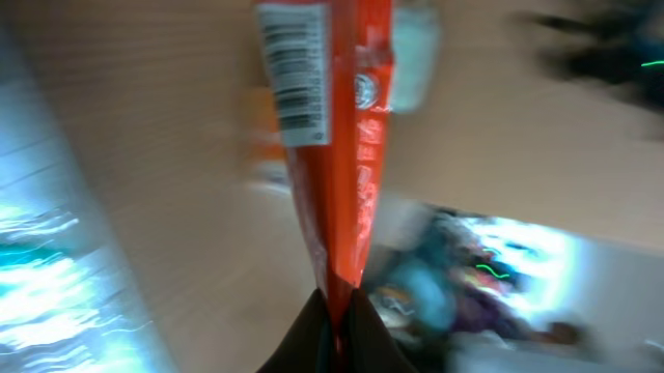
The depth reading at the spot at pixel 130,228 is 16.9 cm.
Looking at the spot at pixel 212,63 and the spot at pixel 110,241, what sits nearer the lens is the spot at pixel 110,241.
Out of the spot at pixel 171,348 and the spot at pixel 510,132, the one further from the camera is the spot at pixel 510,132.
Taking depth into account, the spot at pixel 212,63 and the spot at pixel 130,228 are 10.2 cm apart.
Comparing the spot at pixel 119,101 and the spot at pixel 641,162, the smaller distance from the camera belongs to the spot at pixel 119,101.
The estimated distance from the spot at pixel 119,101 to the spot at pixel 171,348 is 14.9 cm.
